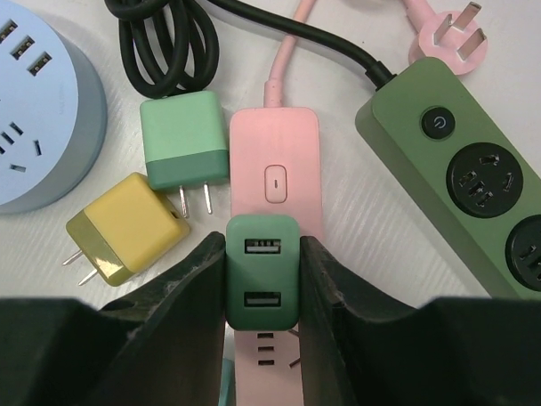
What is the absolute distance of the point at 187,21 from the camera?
0.167 m

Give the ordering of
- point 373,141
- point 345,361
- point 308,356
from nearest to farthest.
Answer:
point 345,361 → point 308,356 → point 373,141

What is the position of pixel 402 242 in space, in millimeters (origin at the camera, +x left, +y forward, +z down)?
(-74, 195, 22)

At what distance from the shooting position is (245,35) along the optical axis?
0.656ft

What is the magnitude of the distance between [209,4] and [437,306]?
0.699 ft

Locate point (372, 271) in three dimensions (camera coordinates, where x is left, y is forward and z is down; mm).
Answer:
(-57, 194, 38)

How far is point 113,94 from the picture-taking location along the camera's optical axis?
0.647ft

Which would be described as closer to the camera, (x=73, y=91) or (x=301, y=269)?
(x=301, y=269)

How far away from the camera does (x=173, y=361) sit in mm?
66

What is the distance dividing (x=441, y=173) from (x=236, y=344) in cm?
12.8

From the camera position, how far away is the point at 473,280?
195 millimetres

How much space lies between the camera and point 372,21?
20.2 centimetres

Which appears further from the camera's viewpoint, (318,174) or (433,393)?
(318,174)

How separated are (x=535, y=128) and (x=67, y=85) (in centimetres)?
25.4

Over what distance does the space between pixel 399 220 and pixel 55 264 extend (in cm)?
19.4

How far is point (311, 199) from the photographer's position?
16.8 centimetres

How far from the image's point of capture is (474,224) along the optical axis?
168 millimetres

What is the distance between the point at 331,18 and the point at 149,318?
0.198 metres

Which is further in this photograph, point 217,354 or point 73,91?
point 73,91

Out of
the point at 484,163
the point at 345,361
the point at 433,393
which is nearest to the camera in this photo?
the point at 433,393

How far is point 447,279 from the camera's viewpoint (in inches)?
7.66

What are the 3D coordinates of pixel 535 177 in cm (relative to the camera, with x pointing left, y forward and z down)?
(-12.9, 16.9, -1.2)

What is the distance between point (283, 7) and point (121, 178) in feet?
0.445
